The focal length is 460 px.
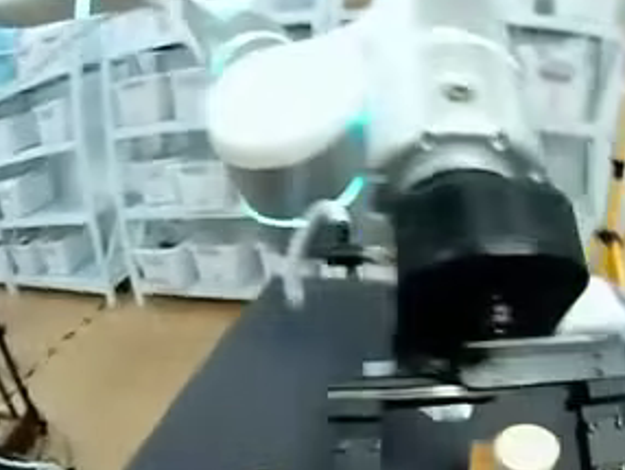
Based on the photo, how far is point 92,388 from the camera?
1.830 meters

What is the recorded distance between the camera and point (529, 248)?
120mm

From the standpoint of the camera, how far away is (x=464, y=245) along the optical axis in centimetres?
12.5

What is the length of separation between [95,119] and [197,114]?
942 mm

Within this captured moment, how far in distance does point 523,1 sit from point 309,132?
168.6cm

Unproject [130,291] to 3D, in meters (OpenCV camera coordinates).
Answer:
(-1.149, 0.296, 2.704)

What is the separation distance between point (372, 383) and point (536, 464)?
0.078 m

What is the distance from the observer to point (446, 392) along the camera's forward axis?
0.173 meters

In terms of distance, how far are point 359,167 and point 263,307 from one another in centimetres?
43.5

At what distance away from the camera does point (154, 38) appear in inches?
78.91

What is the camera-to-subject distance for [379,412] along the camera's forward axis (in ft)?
0.575

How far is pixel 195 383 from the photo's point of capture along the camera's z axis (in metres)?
0.538

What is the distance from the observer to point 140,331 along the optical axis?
224.3 centimetres

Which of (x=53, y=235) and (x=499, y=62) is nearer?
(x=499, y=62)

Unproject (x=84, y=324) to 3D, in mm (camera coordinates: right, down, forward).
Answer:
(-1340, 430, 2393)

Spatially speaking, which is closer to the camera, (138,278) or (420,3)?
(420,3)

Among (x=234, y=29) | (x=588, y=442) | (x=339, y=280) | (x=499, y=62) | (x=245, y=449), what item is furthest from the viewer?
(x=339, y=280)

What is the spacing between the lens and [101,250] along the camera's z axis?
2.489 meters

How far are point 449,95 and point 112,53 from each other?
93.54 inches

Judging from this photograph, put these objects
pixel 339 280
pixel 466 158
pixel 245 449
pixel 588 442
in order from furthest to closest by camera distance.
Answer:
pixel 339 280 → pixel 245 449 → pixel 466 158 → pixel 588 442

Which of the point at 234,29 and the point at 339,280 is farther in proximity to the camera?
the point at 339,280

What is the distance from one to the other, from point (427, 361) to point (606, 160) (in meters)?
2.218

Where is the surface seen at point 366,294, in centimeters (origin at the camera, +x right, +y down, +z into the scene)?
(8.4, 9.2, 72.0)
